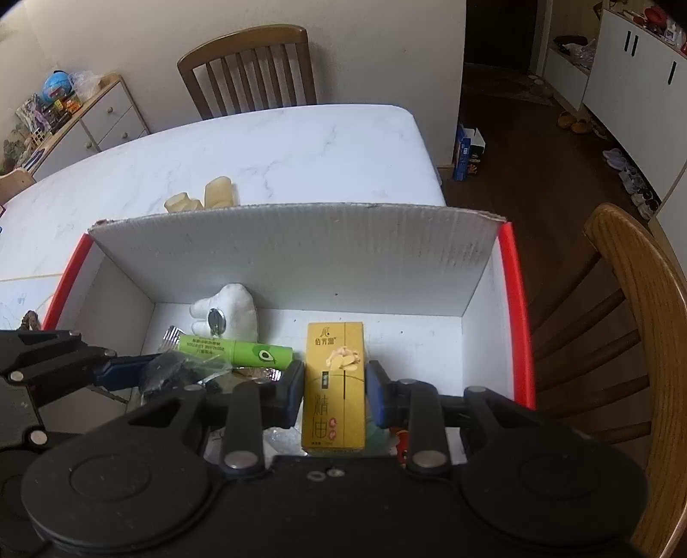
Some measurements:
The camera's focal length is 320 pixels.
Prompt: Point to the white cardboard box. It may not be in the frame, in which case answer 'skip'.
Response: 296,253

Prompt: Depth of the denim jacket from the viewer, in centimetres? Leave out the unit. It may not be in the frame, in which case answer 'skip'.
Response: skip

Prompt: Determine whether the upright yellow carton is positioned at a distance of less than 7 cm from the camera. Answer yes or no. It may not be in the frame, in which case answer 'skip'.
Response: No

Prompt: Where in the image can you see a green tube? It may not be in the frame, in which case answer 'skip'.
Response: 236,353

